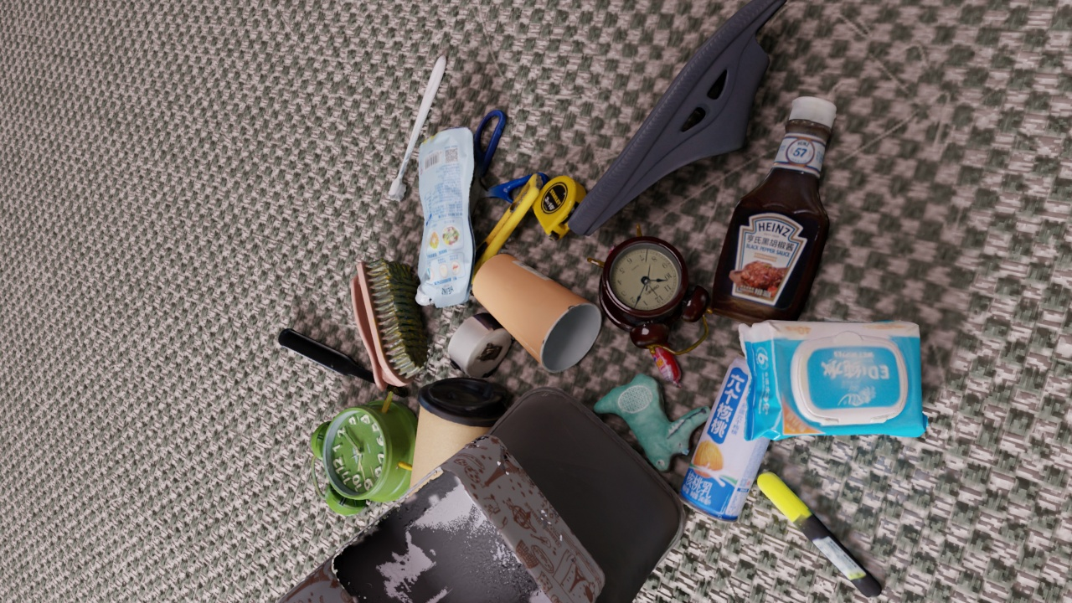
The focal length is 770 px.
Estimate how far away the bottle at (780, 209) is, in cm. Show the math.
Opposite edges: (817, 97), (750, 323)
Actual size ≈ 20.0 cm
Size in pixels = √((817 − 750)² + (323 − 97)²) = 236 px
Distance from the camera = focal length × actual size ÷ size in pixels = 770 × 20.0 ÷ 236 = 65.3 cm
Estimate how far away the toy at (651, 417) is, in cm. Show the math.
Opposite edges: (615, 387), (688, 454)
Actual size ≈ 9.0 cm
Size in pixels = √((688 − 615)² + (454 − 387)²) = 99 px
Distance from the camera = focal length × actual size ÷ size in pixels = 770 × 9.0 ÷ 99 = 70.0 cm
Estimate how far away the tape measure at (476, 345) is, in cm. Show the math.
Opposite edges: (496, 320), (458, 369)
Actual size ≈ 6.4 cm
Size in pixels = √((496 − 458)² + (369 − 320)²) = 62 px
Distance from the camera = focal length × actual size ÷ size in pixels = 770 × 6.4 ÷ 62 = 79.5 cm
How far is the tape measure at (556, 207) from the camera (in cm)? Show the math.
Opposite edges: (573, 178), (545, 234)
Actual size ≈ 6.3 cm
Size in pixels = √((573 − 545)² + (234 − 178)²) = 63 px
Distance from the camera = focal length × actual size ÷ size in pixels = 770 × 6.3 ÷ 63 = 77.0 cm
